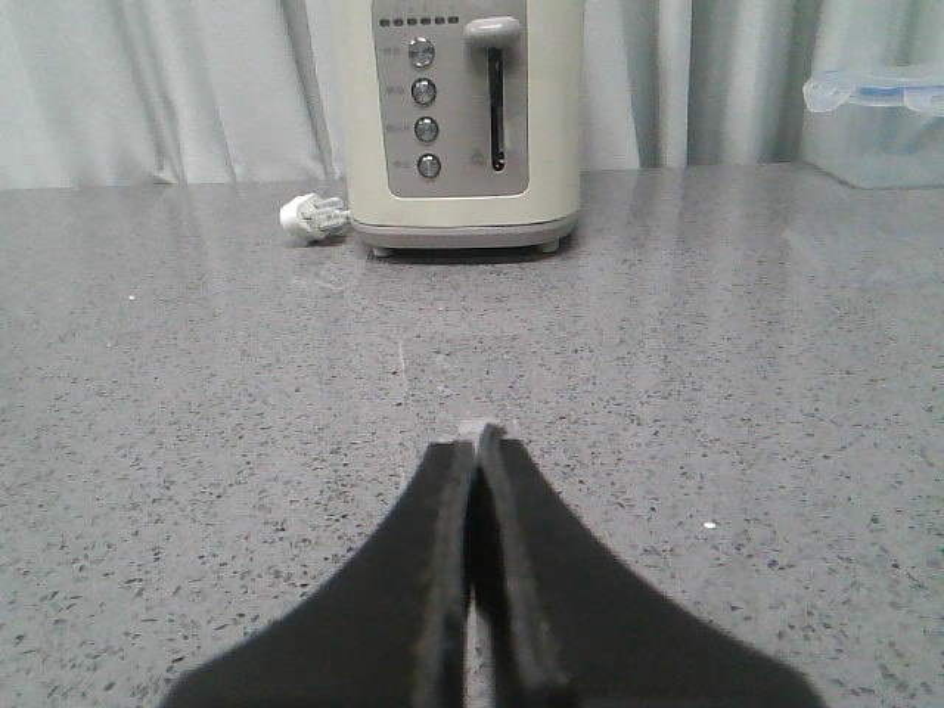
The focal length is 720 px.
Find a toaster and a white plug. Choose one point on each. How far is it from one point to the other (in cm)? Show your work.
Toaster: pixel (460, 89), depth ≈ 40.0 cm
White plug: pixel (313, 217), depth ≈ 49.1 cm
Gap in the image plane ≈ 11.7 cm
Depth gap = 49.1 - 40.0 = 9.1 cm
Distance = sqrt(gap in the image plane^2 + depth gap^2) = sqrt(11.7^2 + 9.1^2) = 14.8 cm
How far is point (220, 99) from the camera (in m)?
0.665
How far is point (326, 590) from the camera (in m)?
0.074
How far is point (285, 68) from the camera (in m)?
0.647
